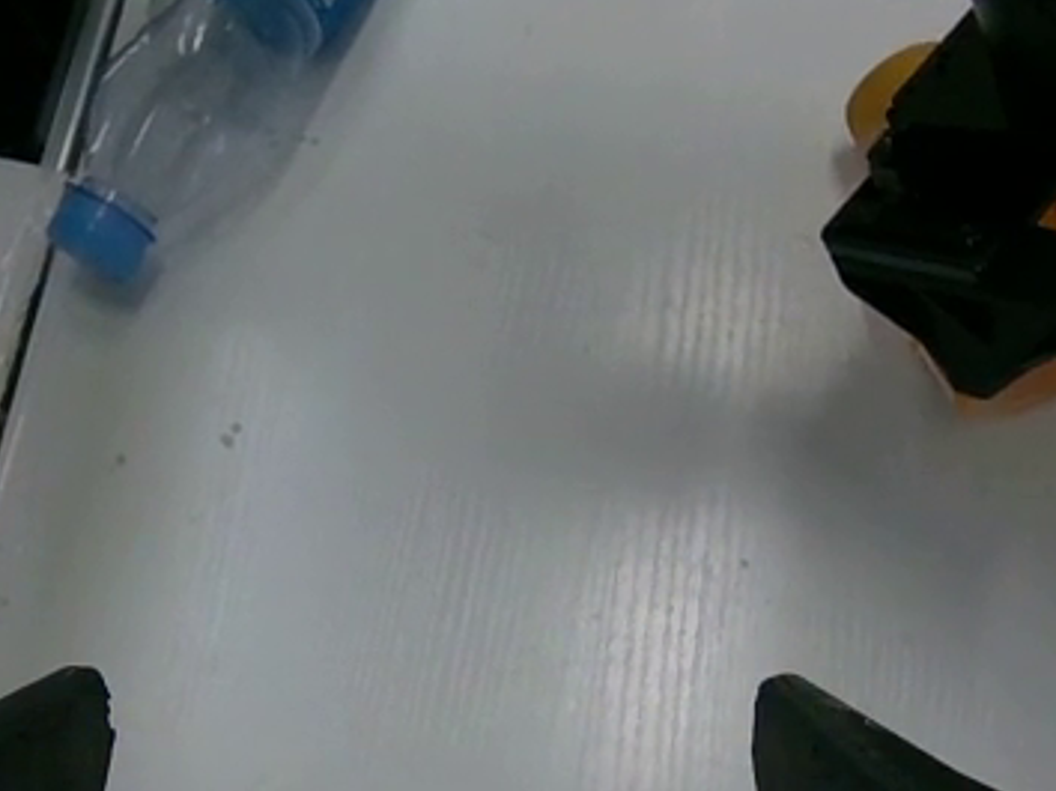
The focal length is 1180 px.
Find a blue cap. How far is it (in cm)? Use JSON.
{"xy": [96, 231], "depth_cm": 39.6}
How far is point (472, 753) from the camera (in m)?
0.372
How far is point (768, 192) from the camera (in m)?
0.413
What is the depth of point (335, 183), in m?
0.429
